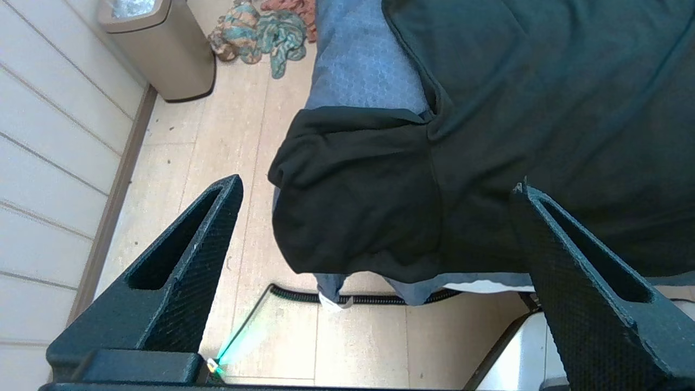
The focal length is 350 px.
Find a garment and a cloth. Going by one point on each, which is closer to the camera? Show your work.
Garment: at (558, 77), depth: about 28.3 cm
Cloth: at (250, 34), depth: about 121.5 cm
Compare the depths: 28.3 < 121.5
Closer to the camera: garment
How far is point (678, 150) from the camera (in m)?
0.277
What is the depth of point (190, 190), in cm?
103.0
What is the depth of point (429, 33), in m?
0.310
